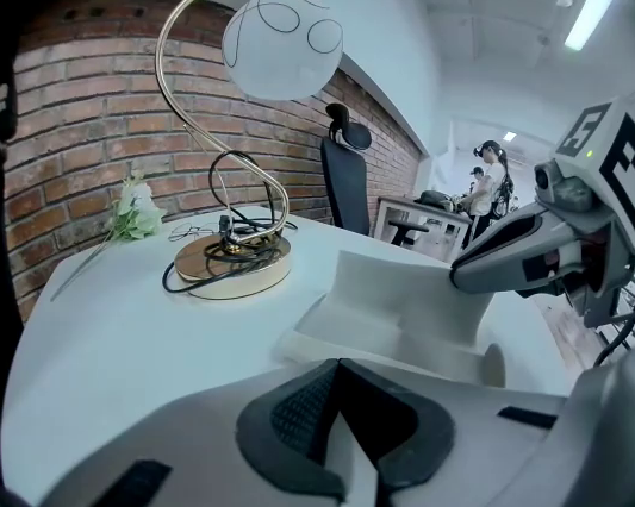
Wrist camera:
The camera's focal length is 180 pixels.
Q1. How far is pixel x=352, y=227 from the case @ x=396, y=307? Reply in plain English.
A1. Straight-line distance, pixel x=352, y=227 to the case @ x=396, y=307: 68.3cm.

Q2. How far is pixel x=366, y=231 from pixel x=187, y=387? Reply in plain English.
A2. Straight-line distance, pixel x=366, y=231 to pixel x=187, y=387: 101.8cm.

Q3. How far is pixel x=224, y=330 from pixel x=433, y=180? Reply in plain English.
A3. Straight-line distance, pixel x=224, y=330 to pixel x=433, y=180: 337.5cm.

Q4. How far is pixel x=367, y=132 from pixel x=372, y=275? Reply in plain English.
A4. Straight-line distance, pixel x=367, y=132 to pixel x=372, y=275: 96.2cm.

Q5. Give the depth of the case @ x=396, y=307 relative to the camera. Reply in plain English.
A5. The camera is separated from the case @ x=396, y=307 by 15.0cm.

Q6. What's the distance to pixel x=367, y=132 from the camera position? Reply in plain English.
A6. The distance between the lens and pixel x=367, y=132 is 83.2cm.

